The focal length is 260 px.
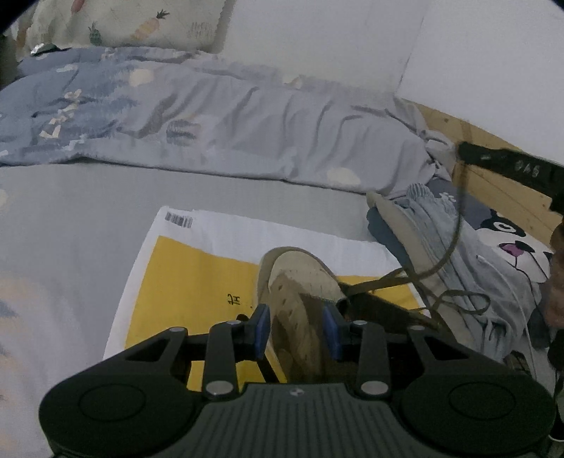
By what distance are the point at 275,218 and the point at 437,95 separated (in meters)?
1.232

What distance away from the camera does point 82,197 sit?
11.18 inches

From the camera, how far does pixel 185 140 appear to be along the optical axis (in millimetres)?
565

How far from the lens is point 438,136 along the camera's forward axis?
869 mm

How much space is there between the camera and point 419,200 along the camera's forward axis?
44.1 centimetres

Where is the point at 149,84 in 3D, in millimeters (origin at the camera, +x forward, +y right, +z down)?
(547, -408, -459)

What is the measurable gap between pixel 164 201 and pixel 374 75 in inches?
54.51

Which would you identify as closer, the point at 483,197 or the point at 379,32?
the point at 483,197

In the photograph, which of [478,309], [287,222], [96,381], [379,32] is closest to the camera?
[96,381]

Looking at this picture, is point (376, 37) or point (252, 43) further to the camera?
point (376, 37)

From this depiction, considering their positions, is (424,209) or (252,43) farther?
(252,43)

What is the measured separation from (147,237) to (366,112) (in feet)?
3.139

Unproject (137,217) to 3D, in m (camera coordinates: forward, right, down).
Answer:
(0.298, -0.206, -0.040)

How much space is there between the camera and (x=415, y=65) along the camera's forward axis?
114.9cm

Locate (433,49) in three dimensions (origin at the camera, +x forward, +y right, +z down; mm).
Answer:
(1011, 771, -1112)

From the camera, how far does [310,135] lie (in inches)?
29.34

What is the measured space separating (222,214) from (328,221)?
8.43 inches

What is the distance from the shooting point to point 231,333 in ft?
0.319

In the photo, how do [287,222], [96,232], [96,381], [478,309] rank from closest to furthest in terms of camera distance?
[96,381] < [96,232] < [478,309] < [287,222]

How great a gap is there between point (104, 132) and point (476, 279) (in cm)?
80.8

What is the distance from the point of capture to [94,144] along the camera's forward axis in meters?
0.405

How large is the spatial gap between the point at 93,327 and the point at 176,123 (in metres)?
0.577

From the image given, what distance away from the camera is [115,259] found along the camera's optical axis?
0.748 ft
